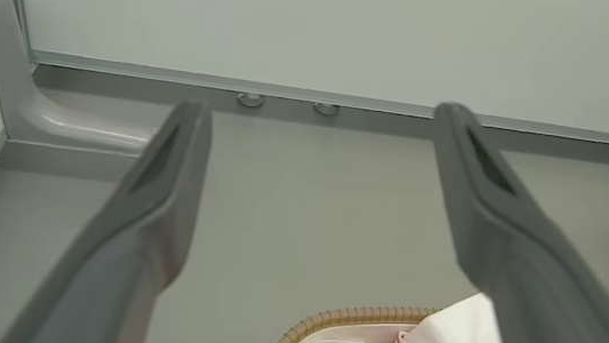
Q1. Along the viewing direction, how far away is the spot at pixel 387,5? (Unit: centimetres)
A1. 61.9

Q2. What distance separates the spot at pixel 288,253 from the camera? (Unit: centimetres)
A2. 64.6

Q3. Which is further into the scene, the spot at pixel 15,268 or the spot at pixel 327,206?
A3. spot at pixel 327,206

